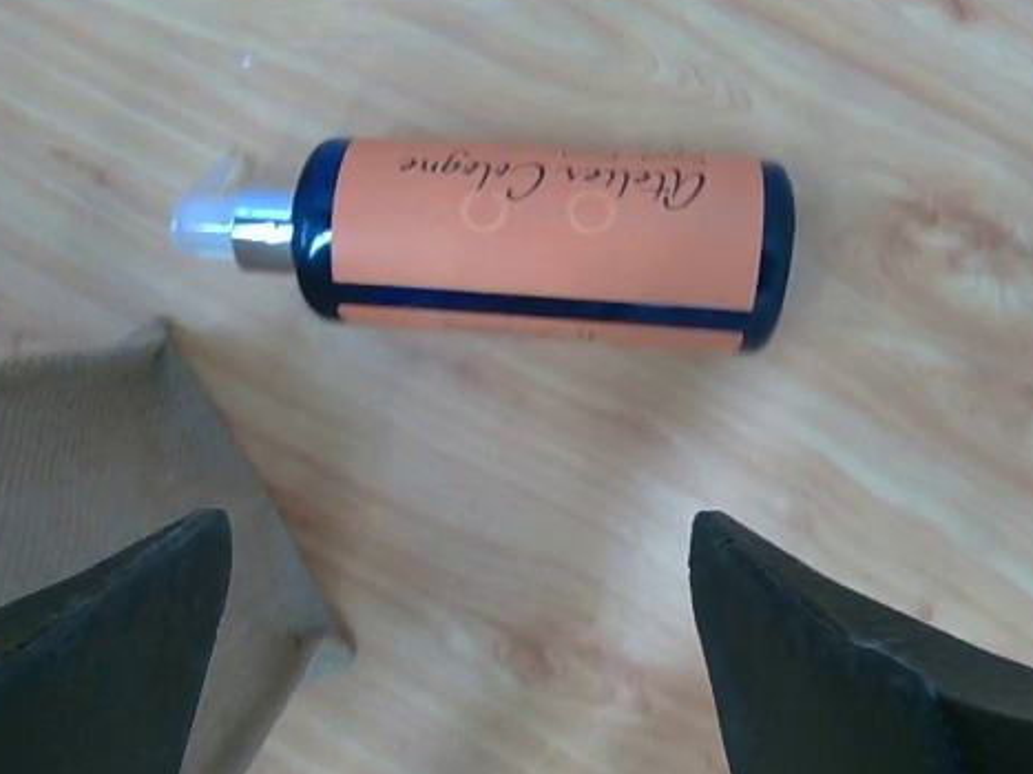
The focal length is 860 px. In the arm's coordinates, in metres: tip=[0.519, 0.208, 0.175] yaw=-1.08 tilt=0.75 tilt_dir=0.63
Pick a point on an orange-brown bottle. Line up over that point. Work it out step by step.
Orange-brown bottle: at (640, 248)
Spot straight below the gripper: (531, 423)
Gap right in the picture ≈ 0.034 m
Gap up in the picture ≈ 0.055 m
Picture right, in the arm's axes = (cos(yaw), sin(yaw)) = (cos(-1.08), sin(-1.08)) = (0.471, -0.882)
Picture up, in the arm's axes = (-sin(yaw), cos(yaw)) = (0.882, 0.471)
Move = gap right · picture right + gap up · picture up = 0.034 · (0.471, -0.882) + 0.055 · (0.882, 0.471) = (0.065, -0.004) m
New position = tip + move = (0.519, 0.208) + (0.065, -0.004) = (0.584, 0.204) m
Length of the move = √(0.065² + (-0.004)²) = 0.065 m
Already lined up (within 0.02 m)? 0.065 ≥ 0.02, so no
